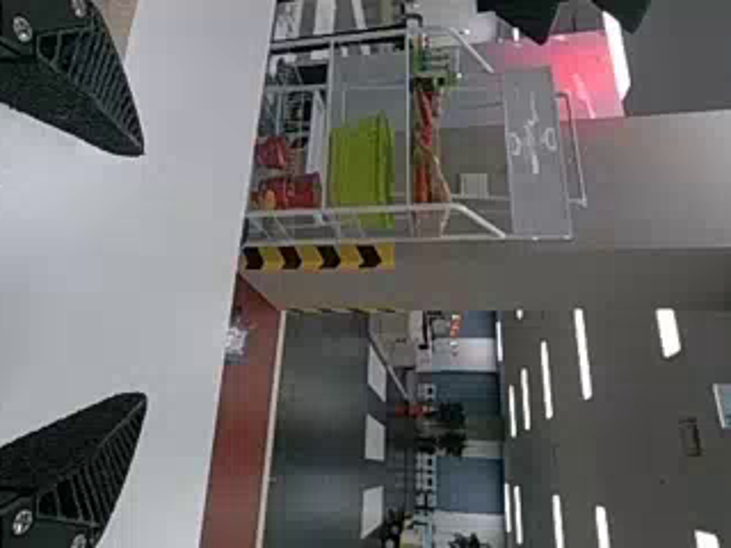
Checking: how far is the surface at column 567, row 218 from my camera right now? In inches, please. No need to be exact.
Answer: 68 in
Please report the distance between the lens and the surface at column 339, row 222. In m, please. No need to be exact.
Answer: 1.73 m
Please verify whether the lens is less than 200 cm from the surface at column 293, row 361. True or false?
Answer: False
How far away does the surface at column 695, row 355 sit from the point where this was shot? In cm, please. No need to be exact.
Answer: 350 cm
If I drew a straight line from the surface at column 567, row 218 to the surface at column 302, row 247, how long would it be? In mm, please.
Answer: 1206 mm
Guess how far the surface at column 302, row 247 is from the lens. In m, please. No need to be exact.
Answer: 2.41 m
